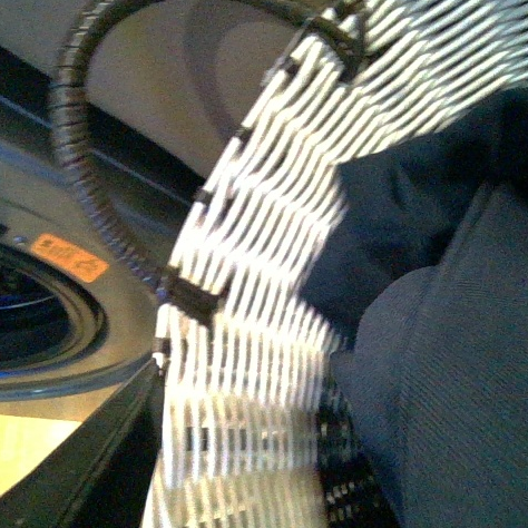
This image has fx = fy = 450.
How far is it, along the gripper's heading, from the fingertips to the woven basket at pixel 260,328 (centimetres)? 10.8 cm
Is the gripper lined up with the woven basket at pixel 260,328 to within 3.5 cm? no
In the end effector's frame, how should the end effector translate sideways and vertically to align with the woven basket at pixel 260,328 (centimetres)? left by 0.2 cm, down by 7.4 cm
